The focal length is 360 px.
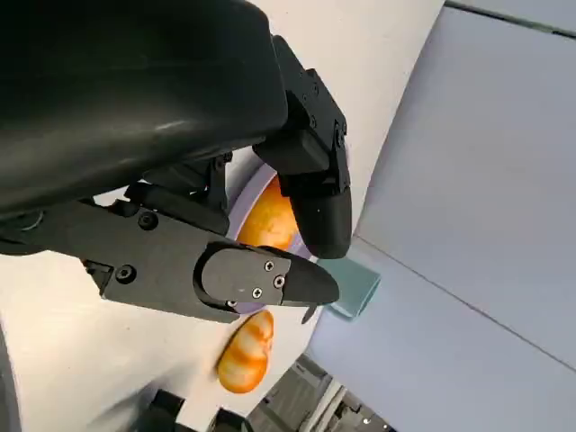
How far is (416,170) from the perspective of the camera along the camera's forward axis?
0.53 m

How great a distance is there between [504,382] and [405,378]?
0.18 metres

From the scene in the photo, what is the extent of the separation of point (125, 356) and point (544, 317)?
51.3 centimetres

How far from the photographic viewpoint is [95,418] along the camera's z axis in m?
0.29

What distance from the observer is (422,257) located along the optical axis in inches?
22.46

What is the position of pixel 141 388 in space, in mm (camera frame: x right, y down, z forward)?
(-142, 161, 330)

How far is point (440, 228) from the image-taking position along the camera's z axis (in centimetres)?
53.6

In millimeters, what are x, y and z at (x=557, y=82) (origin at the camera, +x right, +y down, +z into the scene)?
(296, -152, 392)

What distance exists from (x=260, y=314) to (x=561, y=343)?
40.5cm

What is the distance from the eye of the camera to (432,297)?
0.58 m

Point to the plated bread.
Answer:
(271,220)

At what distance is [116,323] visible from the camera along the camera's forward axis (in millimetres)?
254

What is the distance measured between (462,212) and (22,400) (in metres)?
0.52

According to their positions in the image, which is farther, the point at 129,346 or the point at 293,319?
the point at 293,319

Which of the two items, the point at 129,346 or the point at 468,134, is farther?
the point at 468,134

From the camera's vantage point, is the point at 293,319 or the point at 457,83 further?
the point at 293,319

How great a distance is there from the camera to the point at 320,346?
79.7 cm

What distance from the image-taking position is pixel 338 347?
759 millimetres
